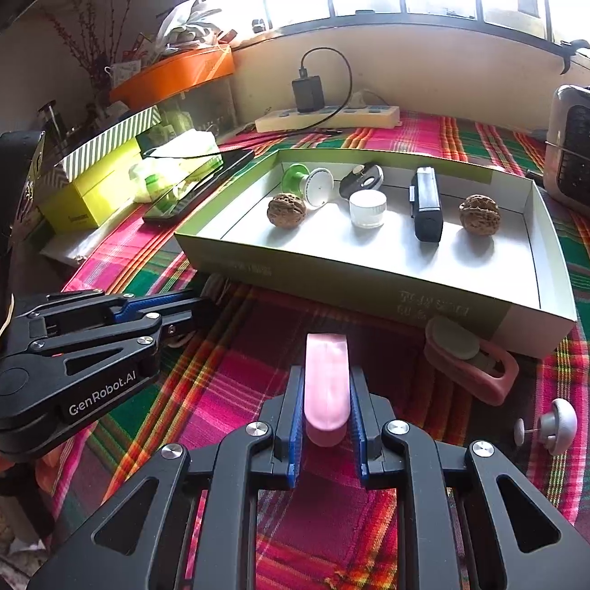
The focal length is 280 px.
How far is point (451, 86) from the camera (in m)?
0.351
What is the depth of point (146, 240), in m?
0.248
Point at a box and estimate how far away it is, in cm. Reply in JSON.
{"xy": [505, 285], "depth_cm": 14.4}
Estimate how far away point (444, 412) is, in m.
0.109
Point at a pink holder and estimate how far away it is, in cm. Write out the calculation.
Position in the image: (326, 355)
Edge pixels: (304, 390), (349, 390)
Size in the image = 349 - 304 = 45 px
Real size ~ 1.7 cm
Depth = focal length * real size / size in the image = 280 * 1.7 / 45 = 10.6 cm
